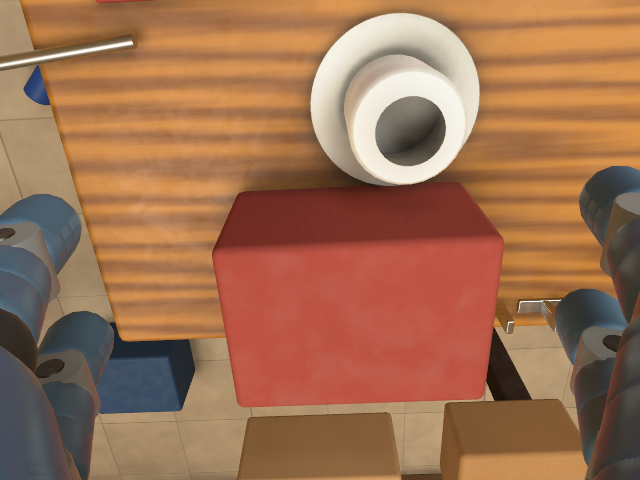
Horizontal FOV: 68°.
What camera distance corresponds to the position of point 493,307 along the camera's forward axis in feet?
1.90

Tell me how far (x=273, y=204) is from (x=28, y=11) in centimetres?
40.0

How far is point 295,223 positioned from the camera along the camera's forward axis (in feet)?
1.97

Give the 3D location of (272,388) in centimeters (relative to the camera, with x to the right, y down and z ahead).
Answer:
(-6.3, 19.8, 63.8)

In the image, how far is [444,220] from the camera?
58.7cm

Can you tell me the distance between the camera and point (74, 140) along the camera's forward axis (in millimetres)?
692

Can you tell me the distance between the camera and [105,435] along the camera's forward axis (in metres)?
2.06

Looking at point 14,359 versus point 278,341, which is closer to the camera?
point 14,359

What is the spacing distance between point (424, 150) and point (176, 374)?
1.33 m

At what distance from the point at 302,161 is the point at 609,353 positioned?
2.018ft

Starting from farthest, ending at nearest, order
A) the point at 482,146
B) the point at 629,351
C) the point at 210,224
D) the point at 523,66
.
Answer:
the point at 210,224 > the point at 482,146 > the point at 523,66 > the point at 629,351

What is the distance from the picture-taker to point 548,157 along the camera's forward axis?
0.70 metres

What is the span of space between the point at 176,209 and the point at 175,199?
0.65 inches

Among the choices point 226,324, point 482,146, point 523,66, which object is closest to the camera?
point 226,324

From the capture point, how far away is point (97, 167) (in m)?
0.71

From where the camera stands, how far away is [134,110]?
67.3 centimetres

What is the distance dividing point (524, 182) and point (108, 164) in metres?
0.62

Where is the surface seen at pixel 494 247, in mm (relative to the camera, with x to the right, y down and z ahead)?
(198, 9, 542)

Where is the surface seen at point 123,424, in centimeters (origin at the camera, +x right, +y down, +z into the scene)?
(-83.3, 78.2, 202.9)

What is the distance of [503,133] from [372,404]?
5.025ft

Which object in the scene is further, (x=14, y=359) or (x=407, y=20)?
(x=407, y=20)

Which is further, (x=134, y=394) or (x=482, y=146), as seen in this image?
(x=134, y=394)

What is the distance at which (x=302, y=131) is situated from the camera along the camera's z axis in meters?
0.69
